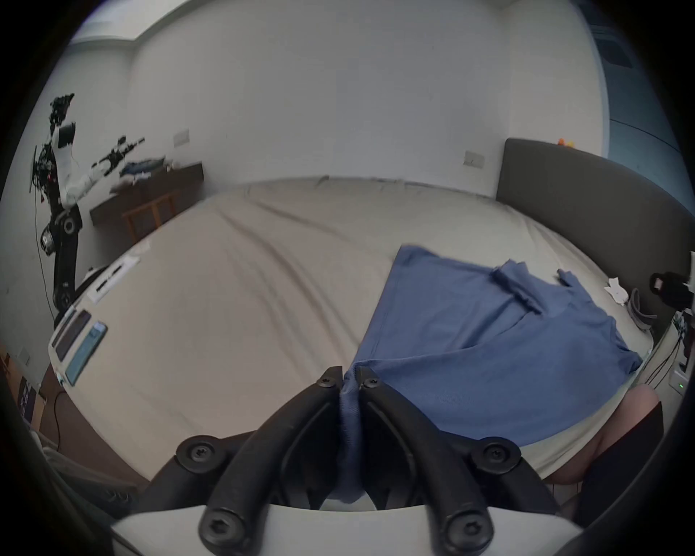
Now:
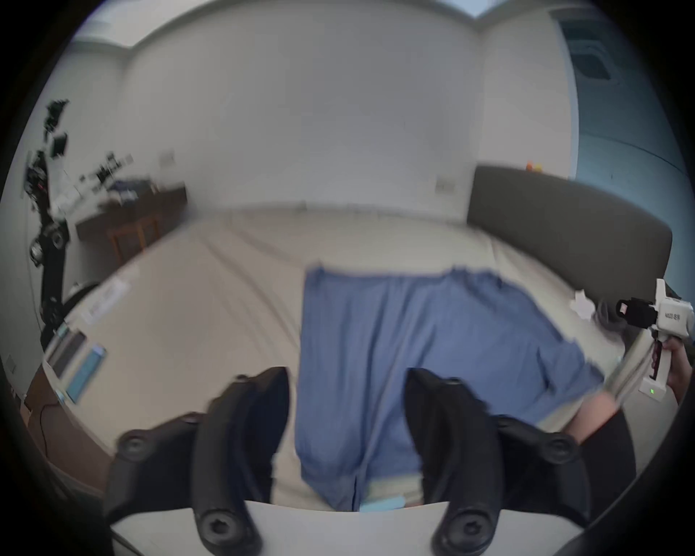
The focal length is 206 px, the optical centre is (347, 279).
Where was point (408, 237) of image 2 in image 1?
[438, 208]
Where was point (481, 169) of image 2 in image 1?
[511, 143]
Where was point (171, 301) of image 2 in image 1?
[179, 271]
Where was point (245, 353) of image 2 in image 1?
[254, 324]
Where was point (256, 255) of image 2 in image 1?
[274, 222]
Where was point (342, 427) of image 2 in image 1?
hidden
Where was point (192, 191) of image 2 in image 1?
[208, 169]
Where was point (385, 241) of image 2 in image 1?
[414, 210]
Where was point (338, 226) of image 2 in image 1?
[363, 195]
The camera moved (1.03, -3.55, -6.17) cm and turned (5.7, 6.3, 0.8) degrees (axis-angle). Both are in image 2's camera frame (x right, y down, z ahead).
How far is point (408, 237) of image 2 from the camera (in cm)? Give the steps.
In image 1: (438, 208)
Lens distortion: too large to triangulate
Depth by eye ≈ 96.8 cm
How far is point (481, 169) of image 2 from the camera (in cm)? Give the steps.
In image 1: (511, 143)
Lens distortion: too large to triangulate
Depth by eye ≈ 122.1 cm
